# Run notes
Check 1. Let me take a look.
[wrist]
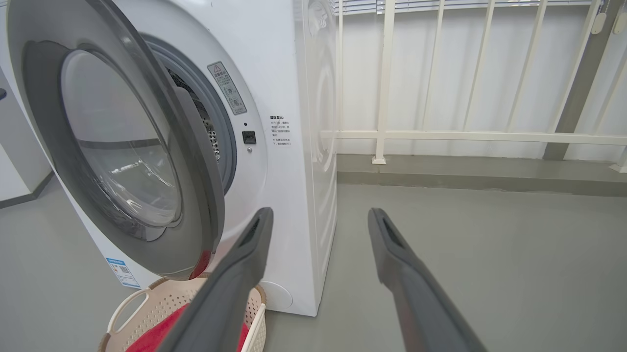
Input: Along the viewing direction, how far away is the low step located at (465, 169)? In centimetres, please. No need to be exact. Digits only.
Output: 123
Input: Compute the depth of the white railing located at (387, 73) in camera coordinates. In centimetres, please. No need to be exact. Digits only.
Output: 113
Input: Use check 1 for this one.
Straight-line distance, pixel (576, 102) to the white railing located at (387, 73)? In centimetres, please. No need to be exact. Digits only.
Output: 90
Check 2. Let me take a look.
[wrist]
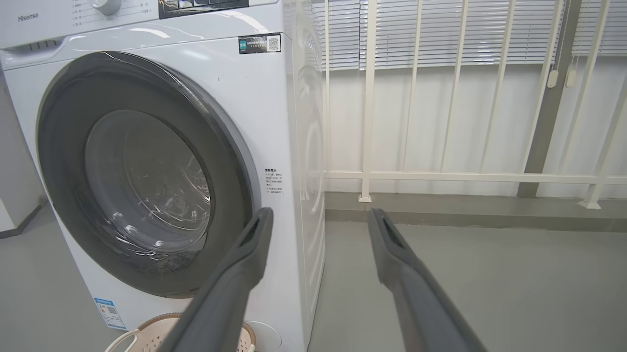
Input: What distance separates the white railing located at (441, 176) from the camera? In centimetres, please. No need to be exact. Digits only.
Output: 134
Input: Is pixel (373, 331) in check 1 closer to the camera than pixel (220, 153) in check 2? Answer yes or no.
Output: No
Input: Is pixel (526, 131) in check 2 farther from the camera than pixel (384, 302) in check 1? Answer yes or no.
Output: Yes
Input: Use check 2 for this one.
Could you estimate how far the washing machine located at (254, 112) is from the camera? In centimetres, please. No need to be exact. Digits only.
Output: 40
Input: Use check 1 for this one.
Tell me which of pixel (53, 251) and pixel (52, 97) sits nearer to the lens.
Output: pixel (52, 97)
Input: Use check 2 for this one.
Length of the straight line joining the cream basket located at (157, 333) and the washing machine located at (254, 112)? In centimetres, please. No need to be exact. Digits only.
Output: 59
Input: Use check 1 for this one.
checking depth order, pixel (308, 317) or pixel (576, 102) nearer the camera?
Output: pixel (308, 317)
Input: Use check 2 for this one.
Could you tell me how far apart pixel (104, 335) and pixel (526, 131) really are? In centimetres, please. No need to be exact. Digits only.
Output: 199
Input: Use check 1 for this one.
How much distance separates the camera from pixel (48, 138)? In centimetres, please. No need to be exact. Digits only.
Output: 46
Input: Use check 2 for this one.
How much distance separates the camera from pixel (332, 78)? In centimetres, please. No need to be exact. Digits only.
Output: 136
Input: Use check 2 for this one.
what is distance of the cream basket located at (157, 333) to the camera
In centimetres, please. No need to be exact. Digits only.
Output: 58
